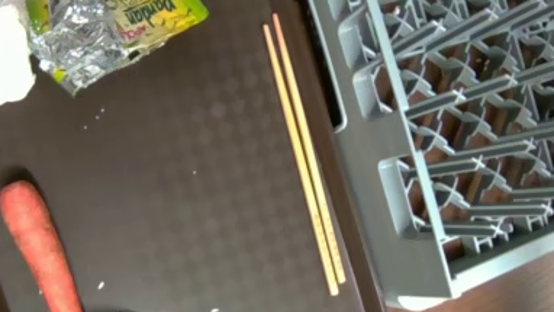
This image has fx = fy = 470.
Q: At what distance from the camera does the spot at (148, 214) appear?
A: 14.2 in
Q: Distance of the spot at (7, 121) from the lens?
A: 13.1 in
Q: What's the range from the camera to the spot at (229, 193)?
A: 15.2 in
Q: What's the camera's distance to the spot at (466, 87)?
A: 18.5 in
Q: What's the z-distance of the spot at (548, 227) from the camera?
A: 18.8 in
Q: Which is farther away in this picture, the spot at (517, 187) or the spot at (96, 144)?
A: the spot at (517, 187)
